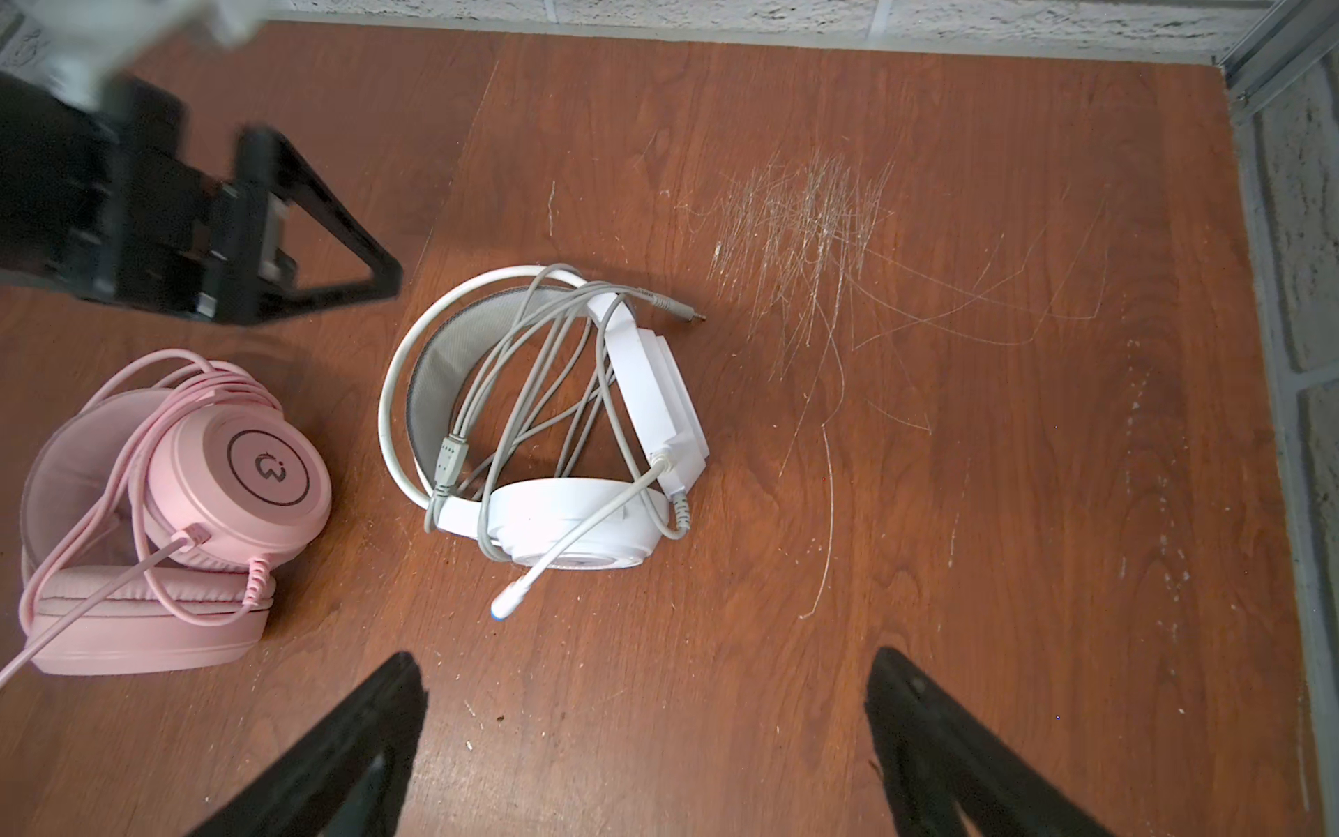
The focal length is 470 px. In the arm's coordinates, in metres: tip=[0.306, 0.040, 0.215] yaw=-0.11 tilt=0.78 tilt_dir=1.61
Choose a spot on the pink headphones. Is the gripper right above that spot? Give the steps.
Pink headphones: pixel (183, 457)
Spot straight below the gripper: (684, 601)
Offset right in the image ≈ -0.265 m
Offset up in the image ≈ 0.072 m
Image right, in the arm's axes = (cos(yaw), sin(yaw)) = (cos(-0.11), sin(-0.11)) = (0.994, -0.110)
Image up, in the arm's axes = (-sin(yaw), cos(yaw)) = (0.110, 0.994)
Move = offset right * image right + offset up * image up = -0.265 * (0.994, -0.110) + 0.072 * (0.110, 0.994) = (-0.255, 0.101) m
Goal = tip + move = (0.306, 0.040) + (-0.255, 0.101) = (0.051, 0.141) m
Length of the move = sqrt((-0.255)^2 + 0.101^2) = 0.274 m
Lined up (within 0.02 m)? 0.274 >= 0.02, so no
